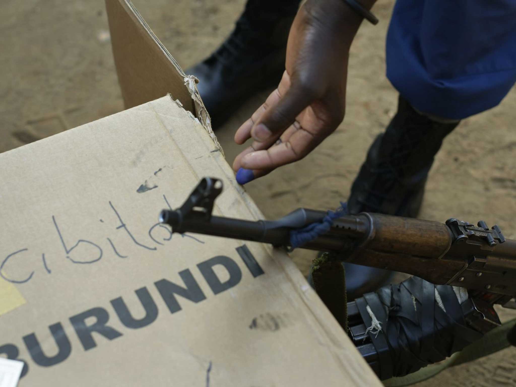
The spot at (414, 283) is at a depth of 0.73 metres.
The distance from the camera to the black combat boot at (393, 180) comes out to 1.03 metres.
Along the camera's viewing axis, the spot at (463, 41) is 0.83 metres out.
From where the picture was taken, the spot at (425, 320) is about 0.71 metres away.
From where the picture was taken, the spot at (395, 164) is about 1.02 metres away.
The black combat boot at (393, 180) and the spot at (425, 320) sit about 0.35 metres from each other.
